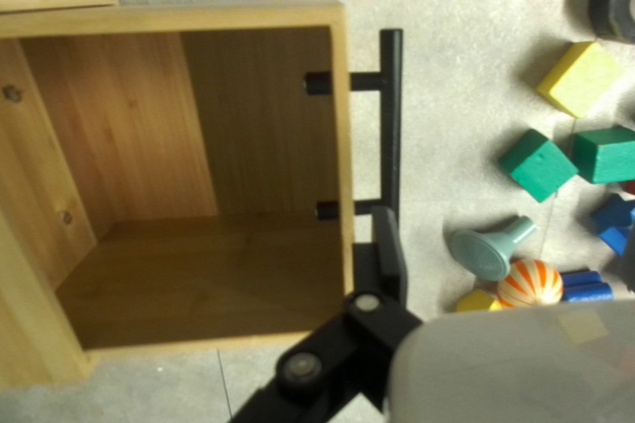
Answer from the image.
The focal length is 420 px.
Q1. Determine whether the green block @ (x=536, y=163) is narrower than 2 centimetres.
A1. no

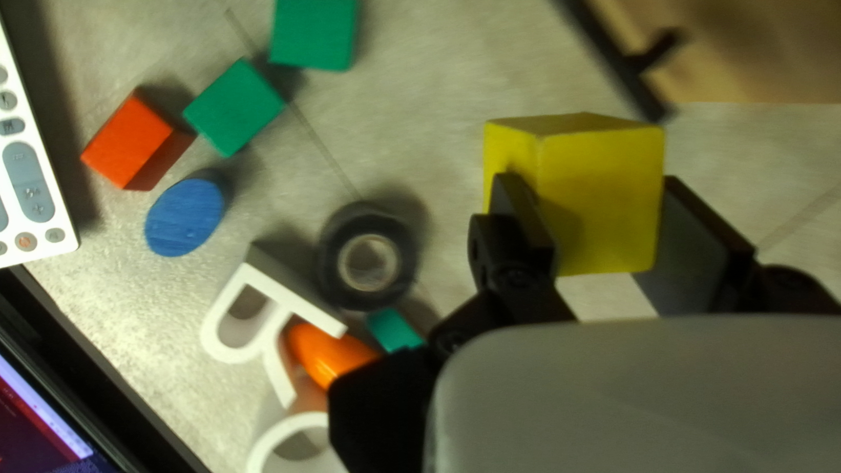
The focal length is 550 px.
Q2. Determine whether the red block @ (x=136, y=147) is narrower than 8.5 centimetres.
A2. yes

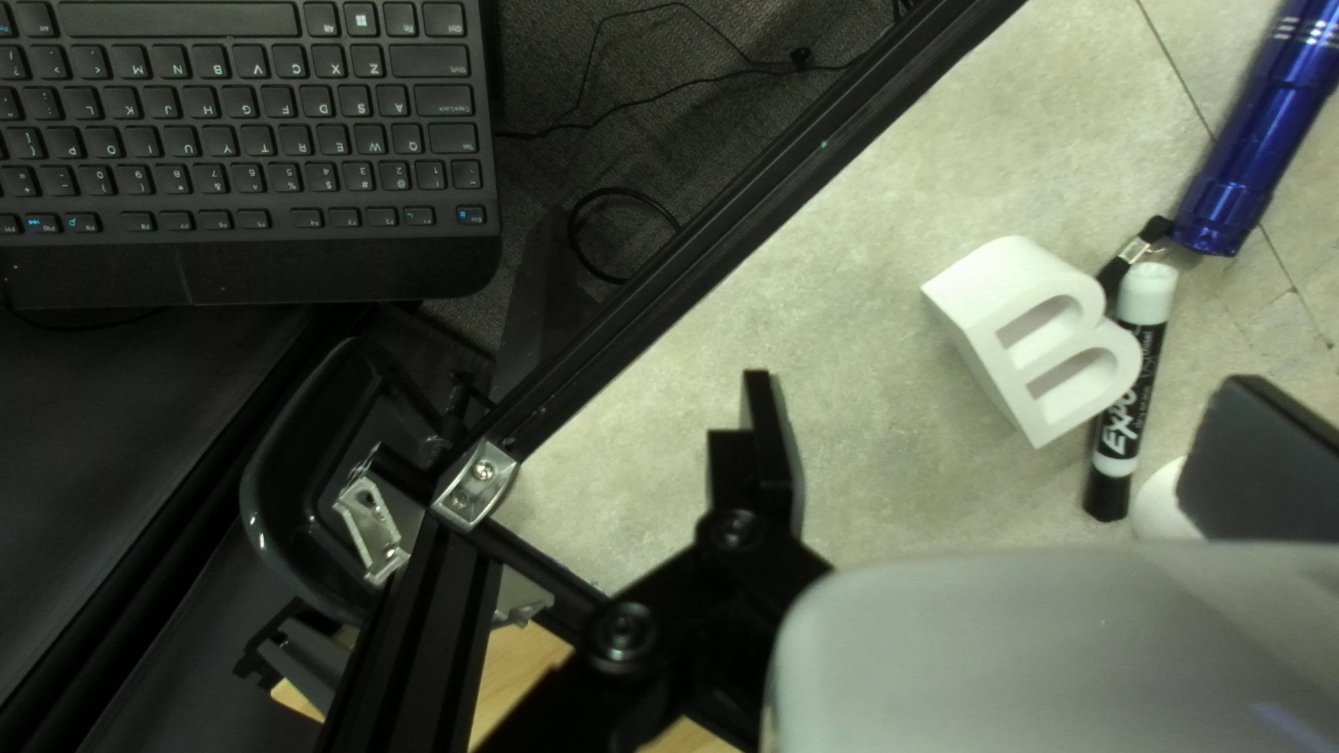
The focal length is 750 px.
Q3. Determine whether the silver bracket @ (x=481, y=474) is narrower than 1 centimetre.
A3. no

